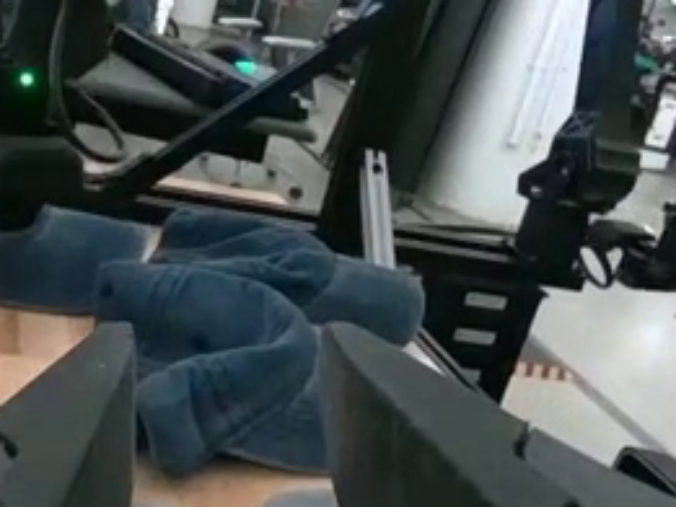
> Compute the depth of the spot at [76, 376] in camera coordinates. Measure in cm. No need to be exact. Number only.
8
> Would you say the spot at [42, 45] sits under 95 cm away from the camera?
Yes
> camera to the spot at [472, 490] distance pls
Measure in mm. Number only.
70
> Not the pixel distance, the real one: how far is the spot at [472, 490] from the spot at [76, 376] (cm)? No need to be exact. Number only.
4
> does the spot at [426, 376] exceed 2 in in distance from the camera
Yes
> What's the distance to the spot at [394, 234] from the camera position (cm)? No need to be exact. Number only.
80
